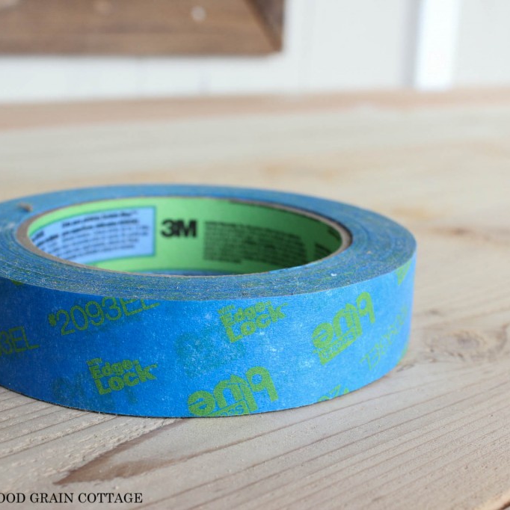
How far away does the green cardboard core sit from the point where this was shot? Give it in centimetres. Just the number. 32
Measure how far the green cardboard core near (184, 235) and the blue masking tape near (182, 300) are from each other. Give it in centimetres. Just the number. 10
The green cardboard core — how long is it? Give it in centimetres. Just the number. 8
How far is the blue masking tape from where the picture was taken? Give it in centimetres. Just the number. 23
